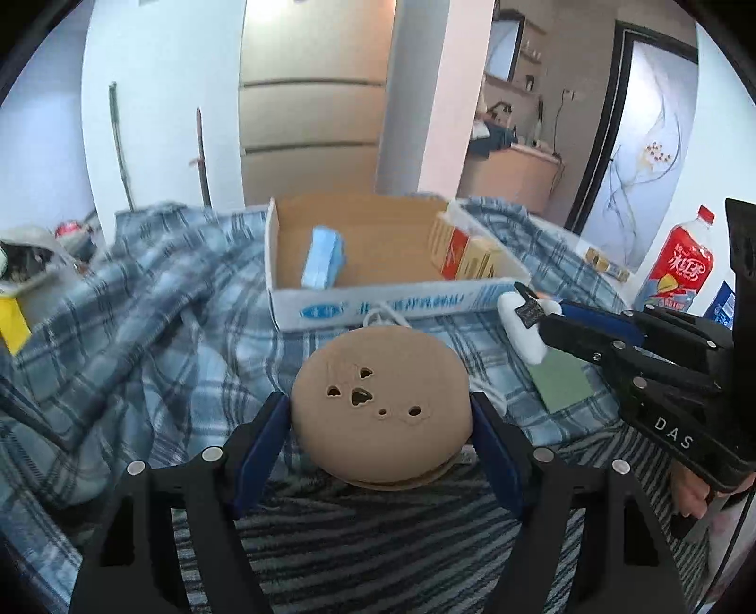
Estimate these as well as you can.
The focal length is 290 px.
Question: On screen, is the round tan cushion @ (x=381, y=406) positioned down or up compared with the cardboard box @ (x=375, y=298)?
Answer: Down.

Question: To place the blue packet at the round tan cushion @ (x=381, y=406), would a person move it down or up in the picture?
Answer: Down.

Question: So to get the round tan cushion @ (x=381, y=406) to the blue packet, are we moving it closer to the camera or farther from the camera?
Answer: Farther.

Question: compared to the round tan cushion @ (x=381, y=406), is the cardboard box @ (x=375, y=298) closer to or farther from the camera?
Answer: Farther.

